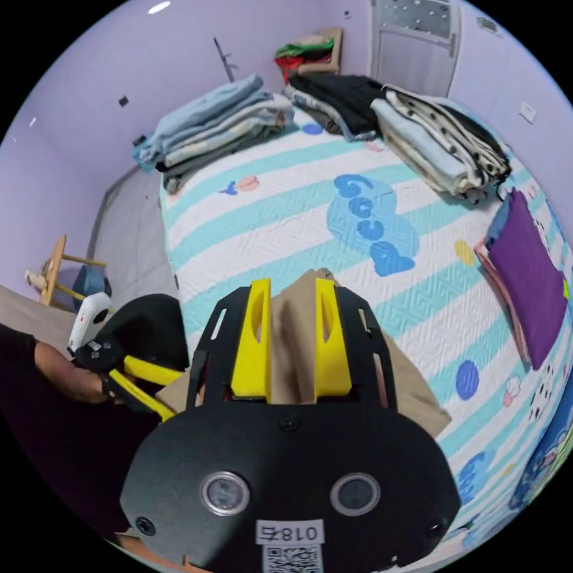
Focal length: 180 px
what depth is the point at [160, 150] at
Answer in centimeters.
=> Close to 31.7 centimeters.
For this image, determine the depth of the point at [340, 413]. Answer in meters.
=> Close to 0.047 meters.
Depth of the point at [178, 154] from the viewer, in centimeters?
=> Close to 33.8 centimeters.
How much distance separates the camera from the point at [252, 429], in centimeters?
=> I'd say 4.4 centimeters.
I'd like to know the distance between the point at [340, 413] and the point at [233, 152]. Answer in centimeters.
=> Close to 53.8 centimeters.
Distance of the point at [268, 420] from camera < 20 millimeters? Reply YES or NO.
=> NO
